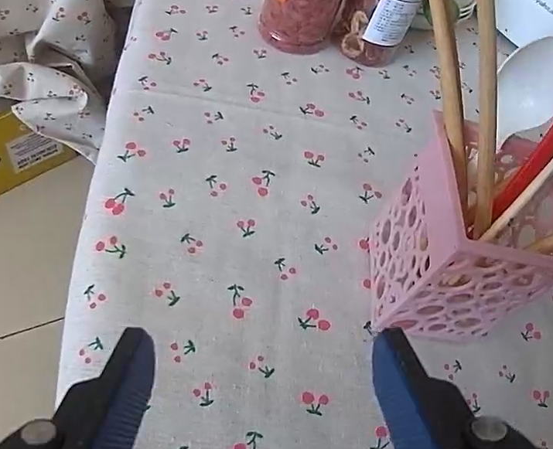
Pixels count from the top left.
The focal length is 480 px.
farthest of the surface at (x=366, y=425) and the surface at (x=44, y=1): the surface at (x=44, y=1)
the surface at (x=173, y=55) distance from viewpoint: 326 mm
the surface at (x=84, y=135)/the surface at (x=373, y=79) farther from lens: the surface at (x=84, y=135)
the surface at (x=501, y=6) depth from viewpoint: 430 mm
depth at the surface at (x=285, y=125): 314 mm
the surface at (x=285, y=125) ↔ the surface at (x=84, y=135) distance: 334 mm
